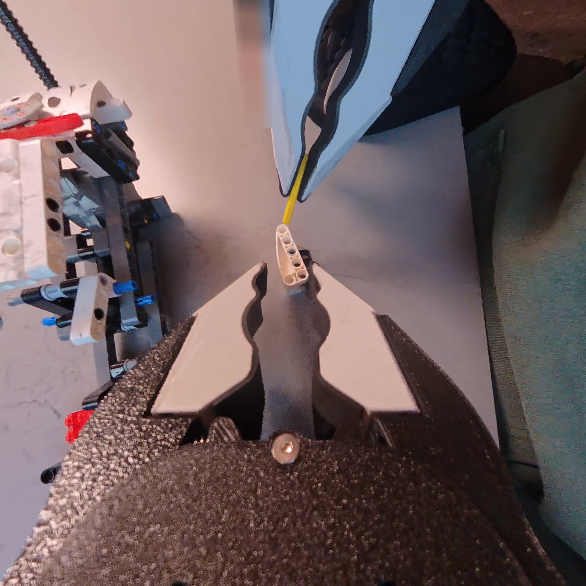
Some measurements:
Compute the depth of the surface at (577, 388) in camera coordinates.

Approximately 11.7 centimeters.

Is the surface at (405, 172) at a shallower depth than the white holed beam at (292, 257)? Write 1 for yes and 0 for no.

0

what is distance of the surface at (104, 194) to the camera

13.4 centimeters from the camera.

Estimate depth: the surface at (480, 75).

Somewhere near 19.3 centimeters.

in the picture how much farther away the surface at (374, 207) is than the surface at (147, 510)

It's 14.0 centimeters deeper.

